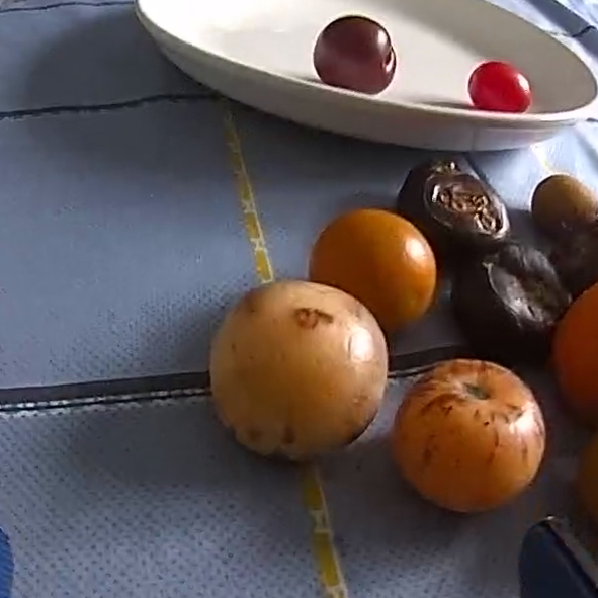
the depth move for the tan round fruit @ 299,357 to reach the white oval plate @ 242,23, relative to the camera, is farther
In image terms, the vertical direction the tan round fruit @ 299,357 must move to reach the white oval plate @ 242,23 is up.
